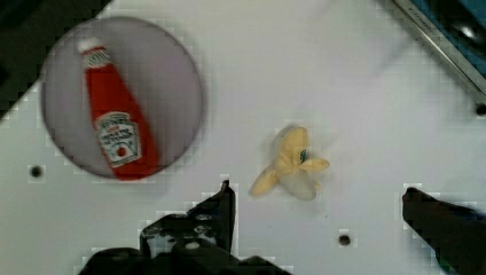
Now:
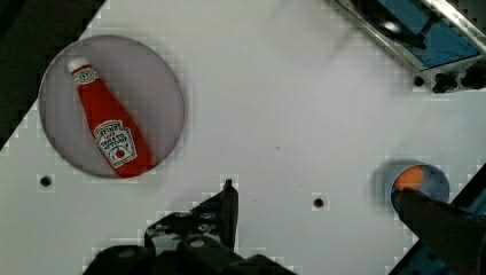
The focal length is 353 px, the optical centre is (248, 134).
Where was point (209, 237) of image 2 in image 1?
on the gripper
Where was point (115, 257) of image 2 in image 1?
on the gripper
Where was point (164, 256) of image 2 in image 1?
on the gripper
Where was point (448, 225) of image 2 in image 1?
on the gripper
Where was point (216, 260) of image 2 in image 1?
on the gripper
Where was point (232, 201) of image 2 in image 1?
on the gripper
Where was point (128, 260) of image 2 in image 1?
on the gripper
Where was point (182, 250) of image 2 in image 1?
on the gripper
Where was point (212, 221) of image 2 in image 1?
on the gripper
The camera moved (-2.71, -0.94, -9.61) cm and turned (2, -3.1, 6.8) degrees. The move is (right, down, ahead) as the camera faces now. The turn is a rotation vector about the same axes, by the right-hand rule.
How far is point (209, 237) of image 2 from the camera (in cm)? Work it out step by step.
Same point in image 1: it moves with the camera, so can't triangulate
Depth by eye ~ 10.6 cm
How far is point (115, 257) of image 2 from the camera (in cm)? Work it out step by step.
Same point in image 1: it moves with the camera, so can't triangulate
Depth by eye ~ 9.4 cm
